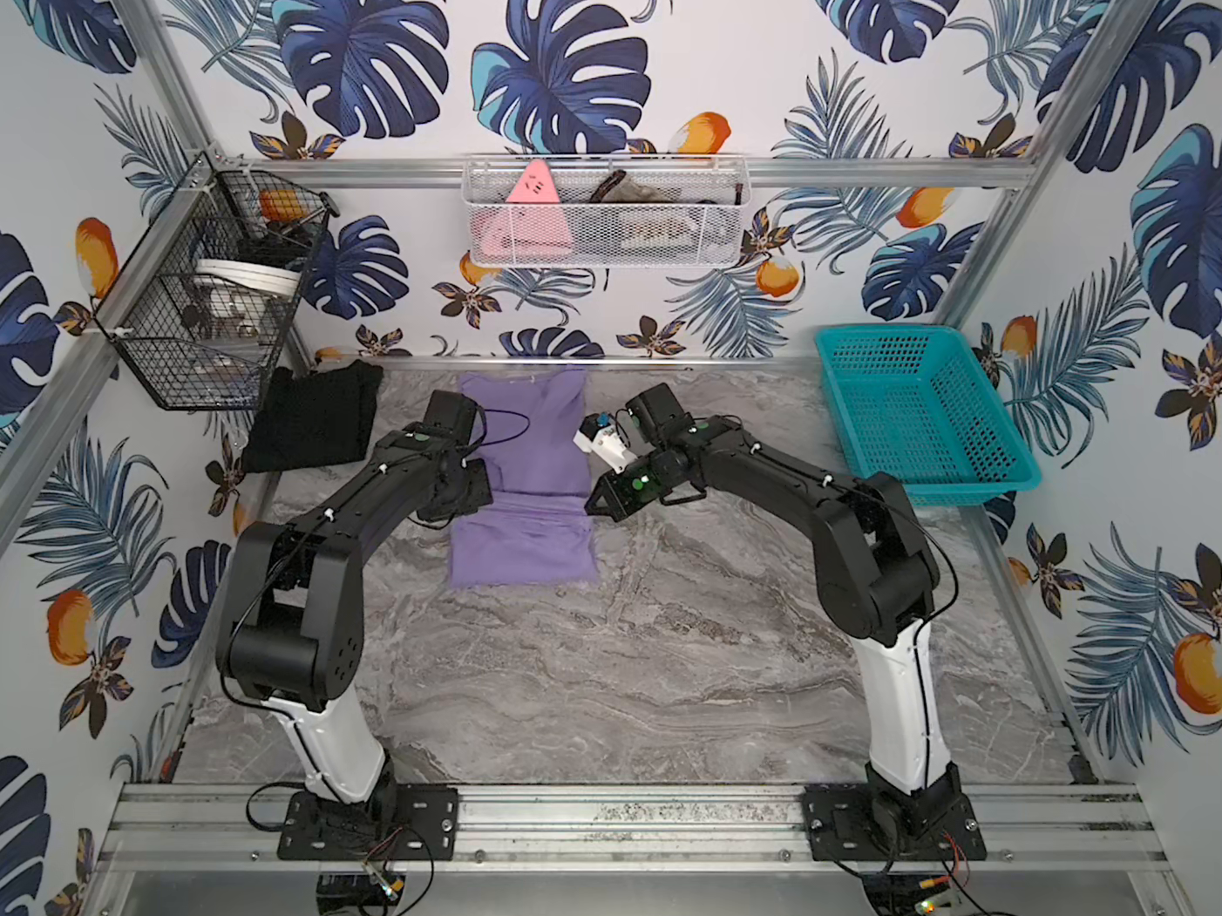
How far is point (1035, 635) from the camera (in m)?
0.964
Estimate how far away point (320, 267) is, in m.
1.117
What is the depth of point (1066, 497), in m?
0.914
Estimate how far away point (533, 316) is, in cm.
119.6
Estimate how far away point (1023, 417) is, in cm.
100.1
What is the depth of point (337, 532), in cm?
52.5
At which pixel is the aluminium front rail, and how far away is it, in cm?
(153, 830), 77.3 cm
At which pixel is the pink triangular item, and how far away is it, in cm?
(532, 218), 94.3 cm
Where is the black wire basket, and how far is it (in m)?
(200, 315), 0.950 m
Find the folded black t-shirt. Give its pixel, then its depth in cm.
(319, 417), 111.8 cm
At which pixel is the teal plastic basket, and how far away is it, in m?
(919, 414), 1.168 m
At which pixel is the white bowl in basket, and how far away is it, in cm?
(263, 283), 81.3 cm
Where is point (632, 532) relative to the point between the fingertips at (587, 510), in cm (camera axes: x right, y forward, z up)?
7.0, 5.5, -4.0
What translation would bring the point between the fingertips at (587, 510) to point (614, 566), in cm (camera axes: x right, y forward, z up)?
4.1, 1.8, -8.7
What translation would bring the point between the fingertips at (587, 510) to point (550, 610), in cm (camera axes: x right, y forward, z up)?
-5.4, -2.8, -14.1
